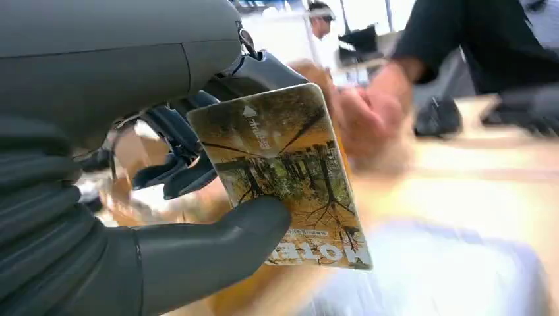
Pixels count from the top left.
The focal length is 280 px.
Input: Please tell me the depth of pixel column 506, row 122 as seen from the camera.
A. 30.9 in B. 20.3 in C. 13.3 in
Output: C
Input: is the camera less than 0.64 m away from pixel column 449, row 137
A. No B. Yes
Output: B
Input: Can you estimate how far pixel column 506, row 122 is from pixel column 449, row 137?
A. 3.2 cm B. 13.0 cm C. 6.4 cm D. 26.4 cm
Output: C
